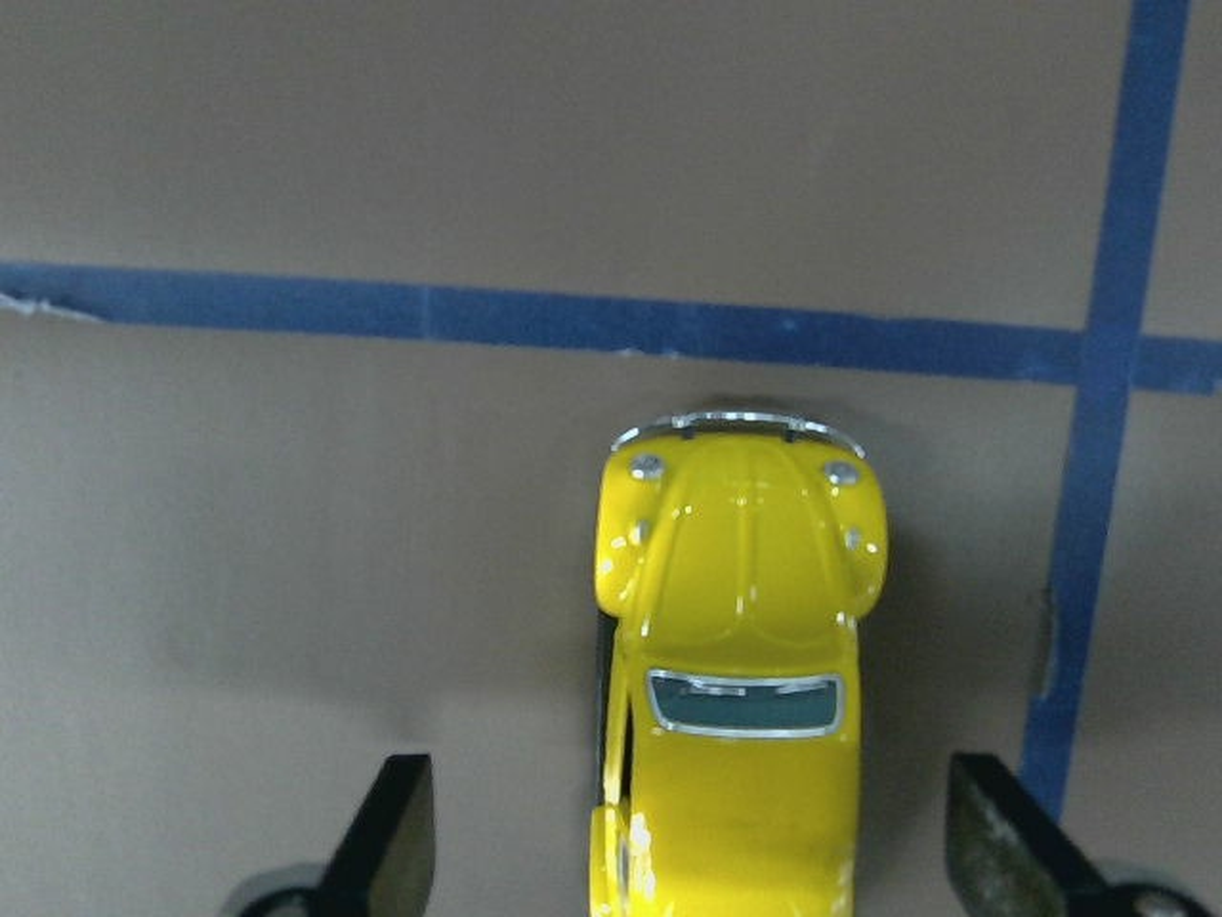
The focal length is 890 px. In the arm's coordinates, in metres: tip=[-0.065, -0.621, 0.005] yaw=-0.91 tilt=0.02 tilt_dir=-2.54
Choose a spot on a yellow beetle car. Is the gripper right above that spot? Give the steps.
Yellow beetle car: at (736, 669)
Going straight down, the gripper lands at: (684, 779)
Offset right in the picture ≈ 0.006 m
Offset up in the picture ≈ 0.028 m
Picture right, in the arm's axes = (cos(yaw), sin(yaw)) = (cos(-0.91), sin(-0.91)) = (0.614, -0.790)
Picture up, in the arm's axes = (-sin(yaw), cos(yaw)) = (0.790, 0.614)
Move = offset right × picture right + offset up × picture up = 0.006 × (0.614, -0.790) + 0.028 × (0.790, 0.614) = (0.026, 0.012) m
Goal = tip + move = (-0.065, -0.621) + (0.026, 0.012) = (-0.039, -0.609) m
Length of the move = √(0.026² + 0.012²) = 0.029 m
Lined up (within 0.02 m)? 0.029 ≥ 0.02, so no
